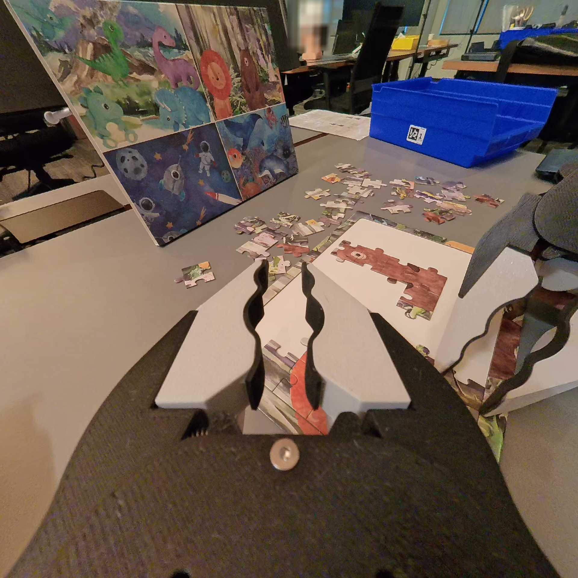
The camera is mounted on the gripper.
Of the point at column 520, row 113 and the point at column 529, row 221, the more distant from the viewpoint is the point at column 520, row 113.
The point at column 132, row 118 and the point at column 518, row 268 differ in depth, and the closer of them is the point at column 518, row 268.
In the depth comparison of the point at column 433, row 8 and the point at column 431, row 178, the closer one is the point at column 431, row 178.
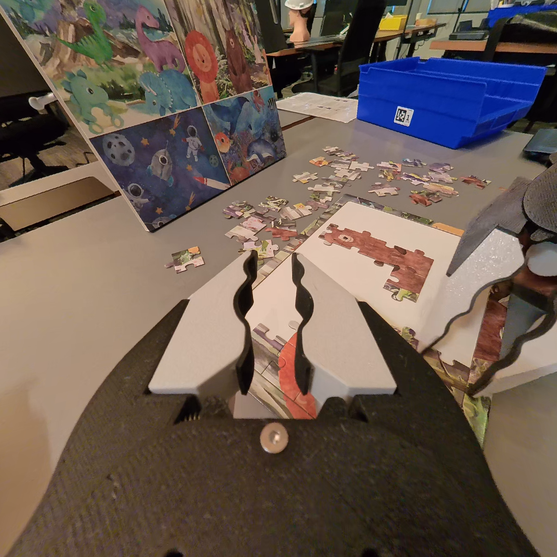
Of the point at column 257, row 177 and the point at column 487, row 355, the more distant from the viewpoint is the point at column 257, row 177.
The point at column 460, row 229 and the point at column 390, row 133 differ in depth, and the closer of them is the point at column 460, row 229.
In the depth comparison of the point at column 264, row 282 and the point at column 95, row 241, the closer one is the point at column 264, row 282.
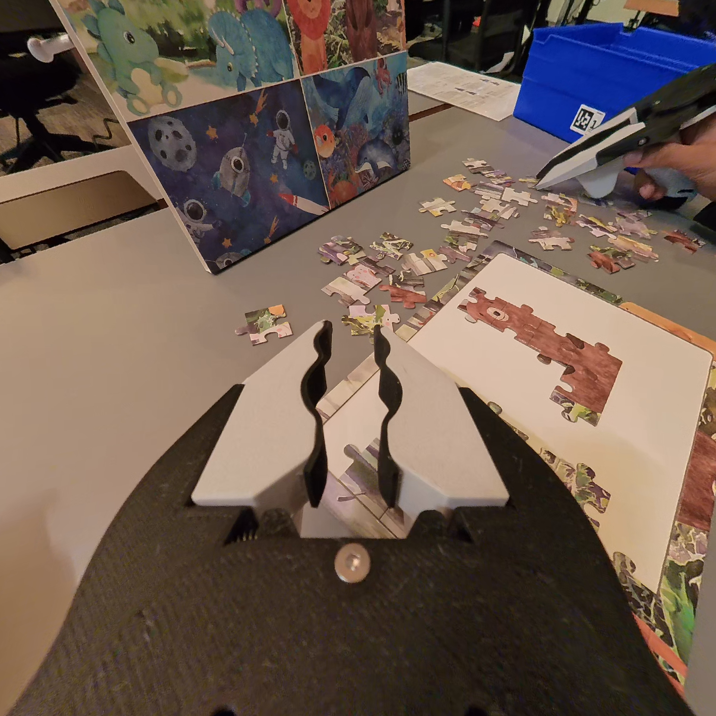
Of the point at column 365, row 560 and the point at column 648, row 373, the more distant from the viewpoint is the point at column 648, row 373.
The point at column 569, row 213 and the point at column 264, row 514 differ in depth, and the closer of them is the point at column 264, row 514.
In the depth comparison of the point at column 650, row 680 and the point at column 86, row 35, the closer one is the point at column 650, row 680.
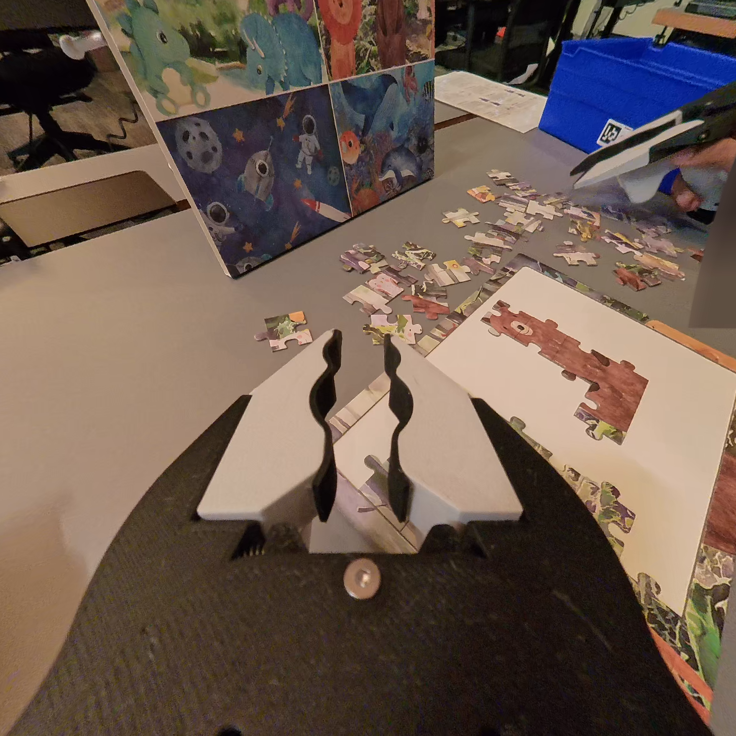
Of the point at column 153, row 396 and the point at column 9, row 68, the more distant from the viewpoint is the point at column 9, row 68.
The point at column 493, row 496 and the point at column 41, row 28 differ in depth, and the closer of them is the point at column 493, row 496.
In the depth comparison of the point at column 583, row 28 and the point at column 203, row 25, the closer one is the point at column 203, row 25.
